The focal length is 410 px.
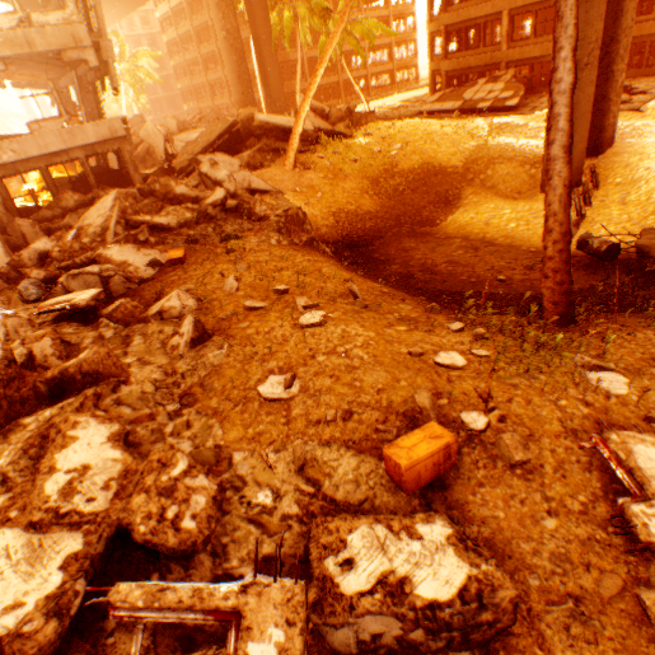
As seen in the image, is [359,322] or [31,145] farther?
[31,145]

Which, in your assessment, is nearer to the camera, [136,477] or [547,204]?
[136,477]

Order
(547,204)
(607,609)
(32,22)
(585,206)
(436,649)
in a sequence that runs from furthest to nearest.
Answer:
(585,206) → (32,22) → (547,204) → (607,609) → (436,649)

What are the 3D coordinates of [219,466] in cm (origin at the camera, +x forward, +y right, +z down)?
(496, -131, 166)

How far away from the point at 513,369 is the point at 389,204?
12.9 m

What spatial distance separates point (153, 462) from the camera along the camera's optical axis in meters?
4.49

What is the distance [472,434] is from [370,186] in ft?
47.9

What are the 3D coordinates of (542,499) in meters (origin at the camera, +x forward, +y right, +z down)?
(4.28, 2.16, 1.72)

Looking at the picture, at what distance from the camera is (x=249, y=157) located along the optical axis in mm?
17146

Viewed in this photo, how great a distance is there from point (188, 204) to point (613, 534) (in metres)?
12.1

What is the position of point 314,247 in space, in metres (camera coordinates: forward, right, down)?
(11.85, -0.39, -2.38)

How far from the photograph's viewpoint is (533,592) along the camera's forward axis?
3677 millimetres

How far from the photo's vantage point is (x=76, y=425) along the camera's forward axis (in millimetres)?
4995

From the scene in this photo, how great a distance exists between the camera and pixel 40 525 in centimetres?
383

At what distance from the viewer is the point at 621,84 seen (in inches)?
655

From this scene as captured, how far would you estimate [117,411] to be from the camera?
548cm

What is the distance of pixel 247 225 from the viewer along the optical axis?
12386mm

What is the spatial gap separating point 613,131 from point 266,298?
1846 cm

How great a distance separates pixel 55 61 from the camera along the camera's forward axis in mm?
15779

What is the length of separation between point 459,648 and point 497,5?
34.9 metres

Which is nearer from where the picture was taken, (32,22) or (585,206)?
(32,22)

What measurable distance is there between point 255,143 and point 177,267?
40.4 ft

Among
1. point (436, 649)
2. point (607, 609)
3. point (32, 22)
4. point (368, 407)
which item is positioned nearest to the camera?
point (436, 649)
